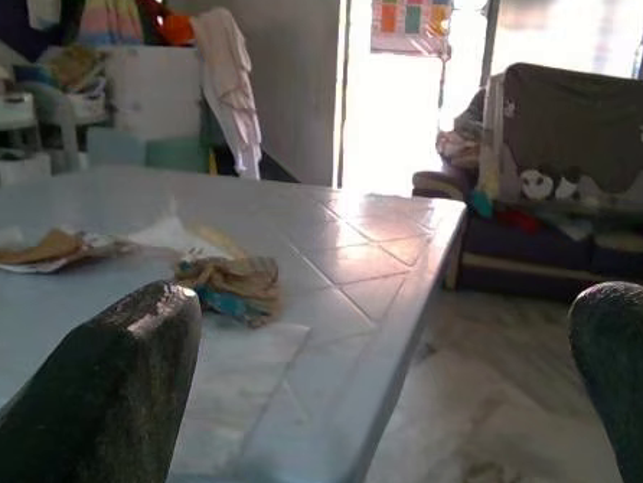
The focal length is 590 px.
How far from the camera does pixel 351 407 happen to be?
39.3 centimetres

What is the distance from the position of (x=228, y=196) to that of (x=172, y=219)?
325 millimetres

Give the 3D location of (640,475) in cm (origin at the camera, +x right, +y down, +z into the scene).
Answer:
(4.4, 3.3, 8.0)

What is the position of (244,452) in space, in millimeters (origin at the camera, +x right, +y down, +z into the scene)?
(-45, 124, 344)

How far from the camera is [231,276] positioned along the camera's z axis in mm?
546

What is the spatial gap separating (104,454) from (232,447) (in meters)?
0.30

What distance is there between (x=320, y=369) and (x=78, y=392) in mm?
386

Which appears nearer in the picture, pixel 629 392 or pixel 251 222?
pixel 629 392

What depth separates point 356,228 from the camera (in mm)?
846

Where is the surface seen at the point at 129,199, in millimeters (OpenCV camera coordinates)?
(-309, -67, 959)

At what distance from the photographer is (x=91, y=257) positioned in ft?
2.17

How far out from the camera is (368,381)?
1.402 ft

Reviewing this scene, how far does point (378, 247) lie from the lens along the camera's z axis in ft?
2.50

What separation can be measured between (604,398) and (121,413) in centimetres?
7.1

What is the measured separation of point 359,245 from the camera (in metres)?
0.77

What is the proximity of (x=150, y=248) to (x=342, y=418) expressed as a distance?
38.4 centimetres

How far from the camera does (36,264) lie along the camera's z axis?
61.9 centimetres

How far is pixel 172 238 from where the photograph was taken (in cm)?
65.1

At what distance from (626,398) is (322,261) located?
24.08 inches
